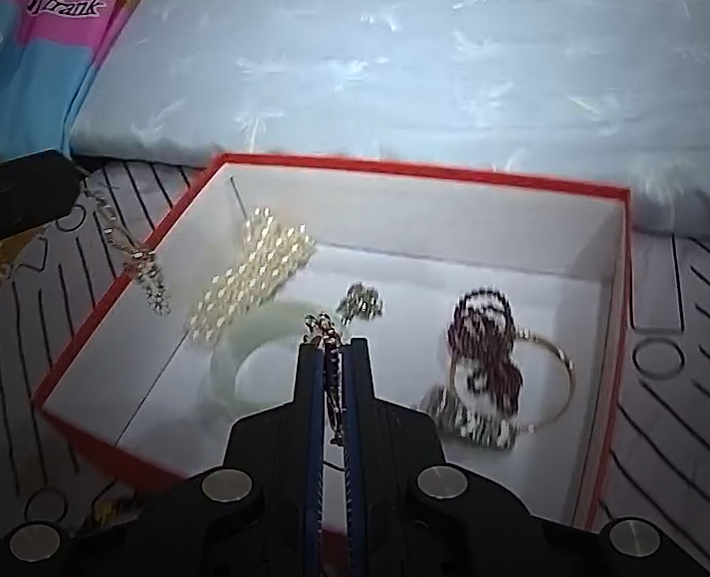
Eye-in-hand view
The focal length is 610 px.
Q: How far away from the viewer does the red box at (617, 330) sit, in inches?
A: 9.0
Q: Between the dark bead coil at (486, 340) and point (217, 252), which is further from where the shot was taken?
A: point (217, 252)
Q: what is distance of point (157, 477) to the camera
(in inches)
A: 8.9
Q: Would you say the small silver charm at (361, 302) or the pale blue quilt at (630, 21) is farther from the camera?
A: pale blue quilt
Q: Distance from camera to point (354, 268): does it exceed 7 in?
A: Yep
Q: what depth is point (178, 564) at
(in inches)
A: 2.6
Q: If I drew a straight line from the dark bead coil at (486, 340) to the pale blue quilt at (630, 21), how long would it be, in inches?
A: 12.1
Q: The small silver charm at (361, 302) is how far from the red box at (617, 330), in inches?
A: 5.7
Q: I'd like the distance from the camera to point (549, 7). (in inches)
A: 17.9
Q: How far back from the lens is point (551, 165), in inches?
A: 12.9
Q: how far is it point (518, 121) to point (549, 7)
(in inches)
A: 6.5
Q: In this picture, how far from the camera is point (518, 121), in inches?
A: 14.3
